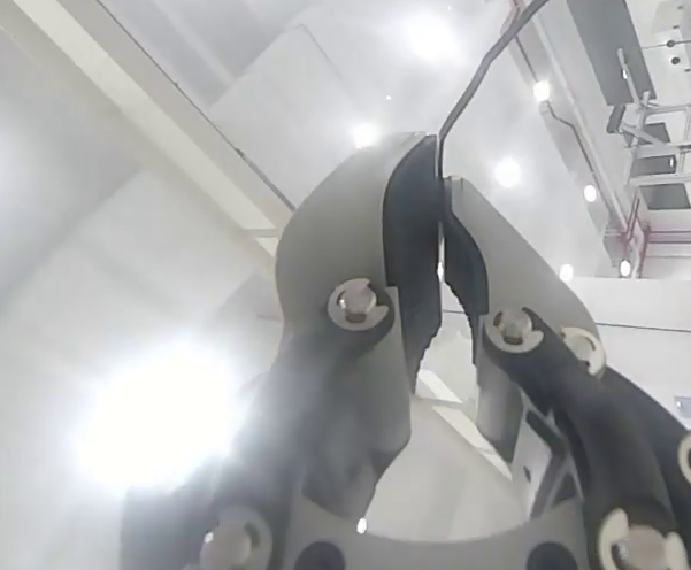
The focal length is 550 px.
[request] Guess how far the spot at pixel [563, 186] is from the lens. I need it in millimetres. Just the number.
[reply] 6995
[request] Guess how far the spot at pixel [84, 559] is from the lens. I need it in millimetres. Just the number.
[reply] 4605
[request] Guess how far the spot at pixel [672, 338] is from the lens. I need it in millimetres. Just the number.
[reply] 4664
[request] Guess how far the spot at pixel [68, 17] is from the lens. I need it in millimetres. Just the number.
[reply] 4267
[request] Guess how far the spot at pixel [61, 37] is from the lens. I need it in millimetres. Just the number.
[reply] 4476
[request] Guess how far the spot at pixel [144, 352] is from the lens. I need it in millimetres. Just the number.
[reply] 4910
